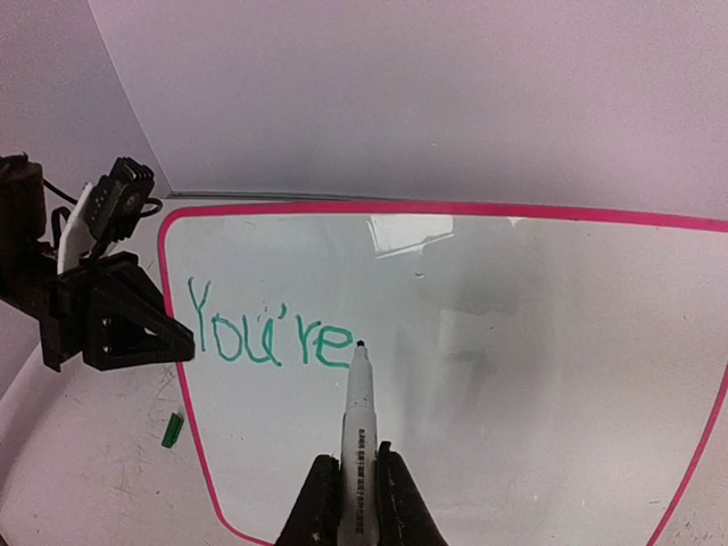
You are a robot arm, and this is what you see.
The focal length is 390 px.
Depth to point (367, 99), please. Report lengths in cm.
54.6
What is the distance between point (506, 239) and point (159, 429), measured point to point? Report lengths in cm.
42.8
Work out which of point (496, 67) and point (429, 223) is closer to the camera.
point (429, 223)
